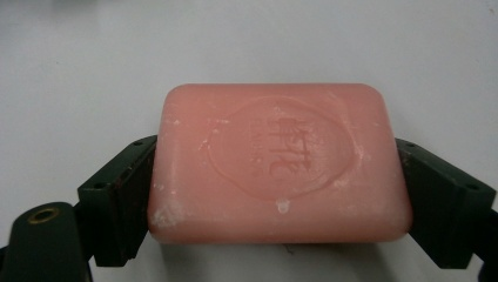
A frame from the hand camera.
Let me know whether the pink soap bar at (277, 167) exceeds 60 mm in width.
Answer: No.
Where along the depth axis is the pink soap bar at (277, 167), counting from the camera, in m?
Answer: 0.074 m.
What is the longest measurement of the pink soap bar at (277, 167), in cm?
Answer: 7.4 cm.
